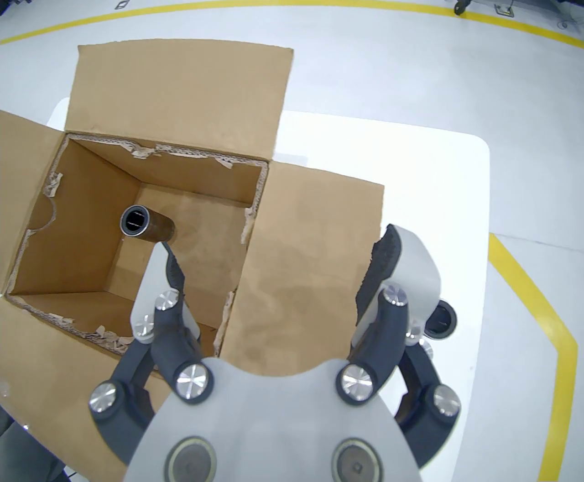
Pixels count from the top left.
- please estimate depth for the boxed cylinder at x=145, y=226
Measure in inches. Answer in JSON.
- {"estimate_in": 12.7}
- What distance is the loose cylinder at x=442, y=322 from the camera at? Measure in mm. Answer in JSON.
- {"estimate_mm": 265}
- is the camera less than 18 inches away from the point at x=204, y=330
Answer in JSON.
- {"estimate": true}
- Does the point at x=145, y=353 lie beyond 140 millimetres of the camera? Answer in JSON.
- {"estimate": false}
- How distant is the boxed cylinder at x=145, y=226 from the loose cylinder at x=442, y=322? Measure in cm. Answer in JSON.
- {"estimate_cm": 43.6}
